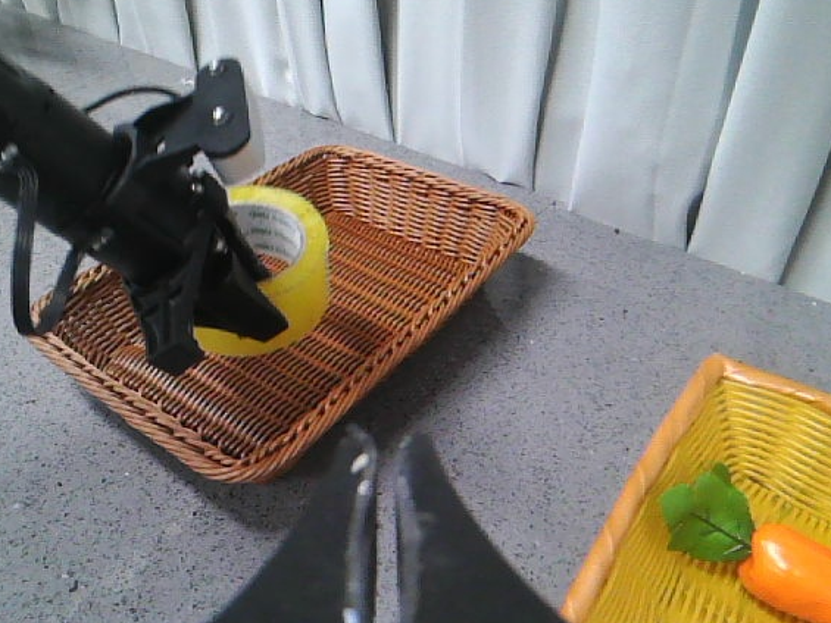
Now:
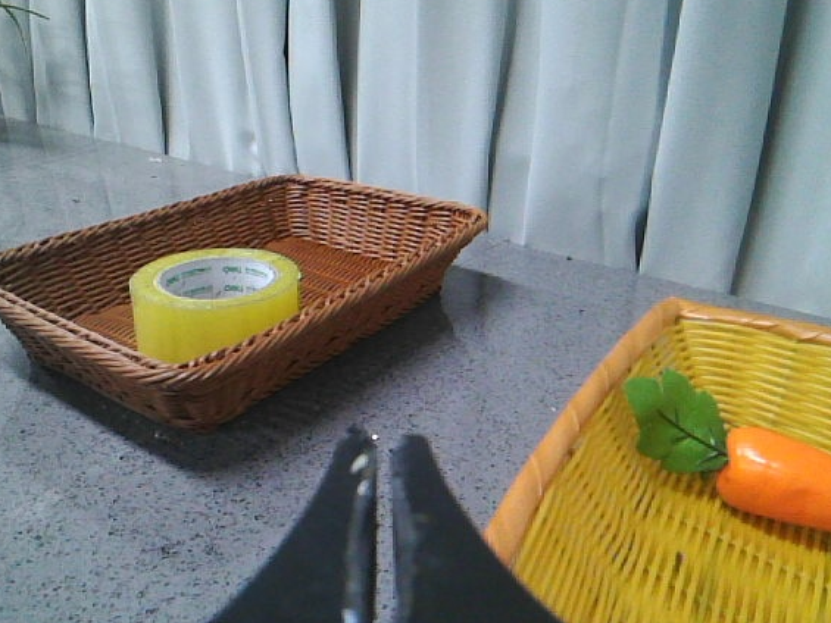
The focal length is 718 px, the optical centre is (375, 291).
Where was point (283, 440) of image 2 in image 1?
hidden
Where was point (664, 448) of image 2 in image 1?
[692, 541]
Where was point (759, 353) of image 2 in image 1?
[797, 423]
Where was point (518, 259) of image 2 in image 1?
[564, 233]
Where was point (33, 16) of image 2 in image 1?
out of view
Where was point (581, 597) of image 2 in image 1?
out of view
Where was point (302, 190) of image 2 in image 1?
[343, 163]
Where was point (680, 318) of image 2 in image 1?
[722, 379]
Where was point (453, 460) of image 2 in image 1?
[494, 519]
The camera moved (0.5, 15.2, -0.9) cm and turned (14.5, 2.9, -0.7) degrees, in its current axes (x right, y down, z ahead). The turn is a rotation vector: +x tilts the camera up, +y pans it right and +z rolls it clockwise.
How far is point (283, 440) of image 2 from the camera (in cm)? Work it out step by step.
Same point in image 1: hidden, so can't triangulate
Depth: about 41.8 cm
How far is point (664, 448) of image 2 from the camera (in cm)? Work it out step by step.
Same point in image 1: (692, 541)
Lens distortion: small
Without the rotation = (692, 541) rotated by (-14.5, -2.9, 0.7) degrees = (684, 765)
Parallax in y = 765 - 448 = 317 px
Pixels from centre = 765 - 291 = 474 px
Depth = (focal length * move down - pixels from centre * move ahead) / parallax = (718 * 15.2 - 474 * (-0.9)) / 317 = (10913.6 - (-426.6)) / 317 = 11340.2 / 317 = 35.8 cm
